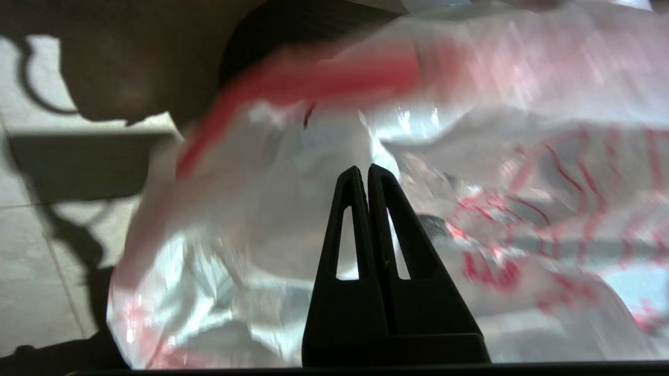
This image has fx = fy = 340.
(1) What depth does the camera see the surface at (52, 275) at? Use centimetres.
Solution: 41.5cm or so.
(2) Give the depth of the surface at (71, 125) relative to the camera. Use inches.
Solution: Its depth is about 13.2in.
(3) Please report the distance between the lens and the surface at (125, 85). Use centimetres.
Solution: The surface at (125, 85) sits about 34.2cm away.
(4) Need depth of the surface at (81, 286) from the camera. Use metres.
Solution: It's 0.442m away.
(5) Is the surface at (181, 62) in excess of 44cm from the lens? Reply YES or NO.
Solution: NO
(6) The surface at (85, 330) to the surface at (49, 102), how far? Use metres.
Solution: Roughly 0.342m.
